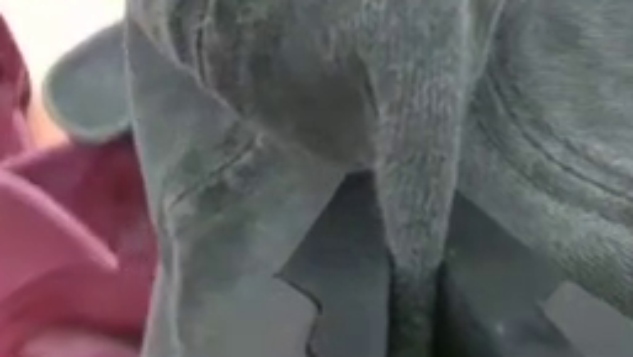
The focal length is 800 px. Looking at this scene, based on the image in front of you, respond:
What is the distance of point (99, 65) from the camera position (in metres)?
0.55

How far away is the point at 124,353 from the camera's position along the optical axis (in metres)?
0.44

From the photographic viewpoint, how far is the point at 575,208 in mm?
104

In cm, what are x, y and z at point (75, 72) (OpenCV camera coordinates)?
(-16.4, -7.2, 53.6)

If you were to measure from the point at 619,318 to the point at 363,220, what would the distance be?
0.095 ft

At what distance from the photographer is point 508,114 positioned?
0.11 metres

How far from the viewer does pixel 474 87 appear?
10.8cm

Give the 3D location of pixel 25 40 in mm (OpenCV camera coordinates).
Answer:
(-254, -120, 683)

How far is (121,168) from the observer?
51.1 cm

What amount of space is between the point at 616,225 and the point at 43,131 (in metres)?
0.56

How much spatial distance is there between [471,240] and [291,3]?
0.04m

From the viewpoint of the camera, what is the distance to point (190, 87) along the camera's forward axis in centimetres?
11.8

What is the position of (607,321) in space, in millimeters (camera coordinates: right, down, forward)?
(24, 12, 68)

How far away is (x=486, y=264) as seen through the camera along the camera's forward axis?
0.256 ft

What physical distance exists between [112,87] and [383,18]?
0.47m

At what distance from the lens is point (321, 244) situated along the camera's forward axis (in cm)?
8.1

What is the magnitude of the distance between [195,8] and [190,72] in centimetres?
1.0
